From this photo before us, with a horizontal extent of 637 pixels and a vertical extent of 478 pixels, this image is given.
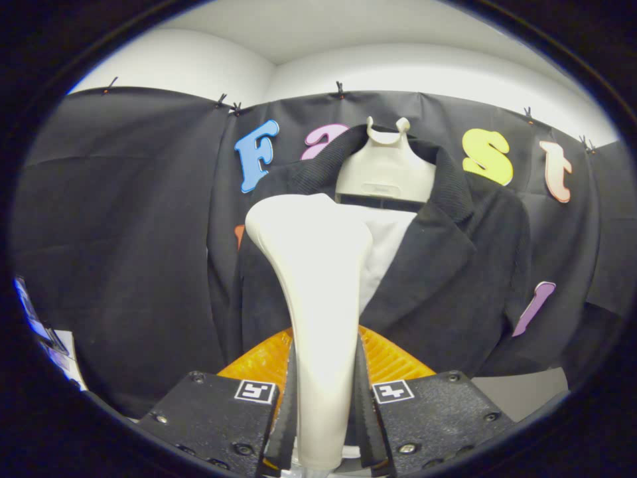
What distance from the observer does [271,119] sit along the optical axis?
0.773 m

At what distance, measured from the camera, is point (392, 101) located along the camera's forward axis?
0.565 meters

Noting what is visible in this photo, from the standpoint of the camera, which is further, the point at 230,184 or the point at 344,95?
the point at 230,184

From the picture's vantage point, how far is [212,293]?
921 mm

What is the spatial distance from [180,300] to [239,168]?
74.3cm

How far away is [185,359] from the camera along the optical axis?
726 mm

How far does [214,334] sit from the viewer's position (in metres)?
0.898

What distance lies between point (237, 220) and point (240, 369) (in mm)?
902

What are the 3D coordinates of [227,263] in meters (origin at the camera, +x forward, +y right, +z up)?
(0.889, -0.405, -0.125)

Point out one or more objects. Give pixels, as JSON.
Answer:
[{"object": "pale hanger form", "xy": [385, 174]}, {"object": "cream garment steamer", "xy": [314, 265]}, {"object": "dark jacket", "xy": [450, 279]}]

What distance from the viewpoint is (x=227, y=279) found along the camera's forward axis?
2.908ft

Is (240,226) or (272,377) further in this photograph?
(240,226)

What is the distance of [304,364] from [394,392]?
55 mm

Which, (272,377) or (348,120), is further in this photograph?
(348,120)

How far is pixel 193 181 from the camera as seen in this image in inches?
31.72

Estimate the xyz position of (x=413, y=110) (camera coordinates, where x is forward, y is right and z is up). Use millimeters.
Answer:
(545, 316, 508)

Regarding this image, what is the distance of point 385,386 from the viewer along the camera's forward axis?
64mm

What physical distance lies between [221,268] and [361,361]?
0.915 m
